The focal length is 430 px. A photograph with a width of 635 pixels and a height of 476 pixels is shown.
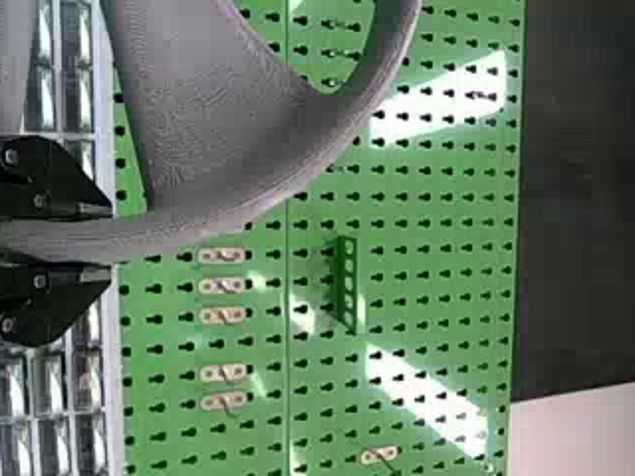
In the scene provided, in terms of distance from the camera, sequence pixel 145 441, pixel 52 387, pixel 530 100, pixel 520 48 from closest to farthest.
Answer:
pixel 52 387 → pixel 145 441 → pixel 520 48 → pixel 530 100

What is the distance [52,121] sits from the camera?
0.467m

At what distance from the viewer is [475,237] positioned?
34.03 inches

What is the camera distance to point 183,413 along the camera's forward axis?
2.247 feet

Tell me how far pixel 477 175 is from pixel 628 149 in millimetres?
500

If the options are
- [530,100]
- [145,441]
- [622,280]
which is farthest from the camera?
[622,280]

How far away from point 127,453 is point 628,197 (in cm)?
122.5

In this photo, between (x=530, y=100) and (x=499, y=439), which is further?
(x=530, y=100)

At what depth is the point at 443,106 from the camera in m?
0.824

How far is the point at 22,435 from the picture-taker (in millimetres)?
476

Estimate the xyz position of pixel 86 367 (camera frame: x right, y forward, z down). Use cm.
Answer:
(-28.0, 49.5, 15.8)

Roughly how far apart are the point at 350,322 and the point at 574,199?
0.665 m

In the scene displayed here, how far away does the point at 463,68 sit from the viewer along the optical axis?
83.4 cm

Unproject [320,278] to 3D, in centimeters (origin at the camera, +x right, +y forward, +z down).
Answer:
(0.4, 75.6, 7.2)

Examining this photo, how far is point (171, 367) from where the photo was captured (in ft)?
2.220

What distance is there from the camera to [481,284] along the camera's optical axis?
2.867ft

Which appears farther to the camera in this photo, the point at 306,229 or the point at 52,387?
the point at 306,229

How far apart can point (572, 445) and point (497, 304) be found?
0.489 metres

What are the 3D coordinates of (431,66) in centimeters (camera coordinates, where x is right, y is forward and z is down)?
(21.1, 81.7, -32.0)

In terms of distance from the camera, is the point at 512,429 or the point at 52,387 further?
the point at 512,429

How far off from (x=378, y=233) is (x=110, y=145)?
468mm

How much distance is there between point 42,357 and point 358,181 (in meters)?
0.548

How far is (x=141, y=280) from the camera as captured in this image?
2.143 ft
